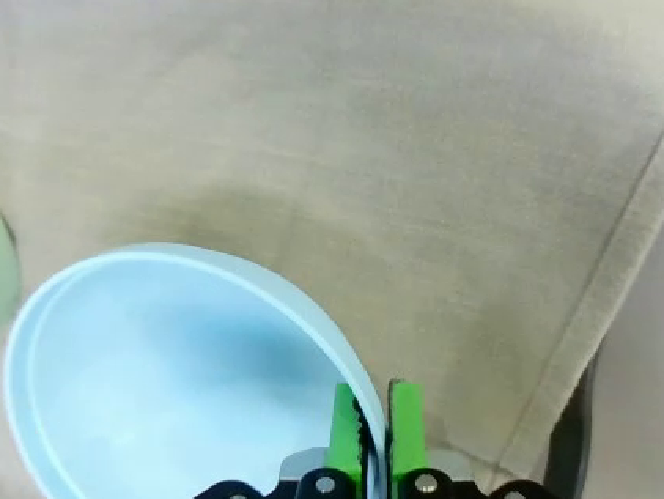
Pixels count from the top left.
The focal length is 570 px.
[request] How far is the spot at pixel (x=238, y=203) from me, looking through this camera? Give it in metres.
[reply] The depth is 0.172 metres.
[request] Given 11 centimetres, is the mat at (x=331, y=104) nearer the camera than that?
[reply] no
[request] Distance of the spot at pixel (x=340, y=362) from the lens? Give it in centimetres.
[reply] I'd say 12.5 centimetres.
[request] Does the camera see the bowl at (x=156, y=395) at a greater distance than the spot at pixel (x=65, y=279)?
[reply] yes
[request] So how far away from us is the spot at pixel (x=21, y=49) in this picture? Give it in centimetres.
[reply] Depth: 17.3 centimetres.
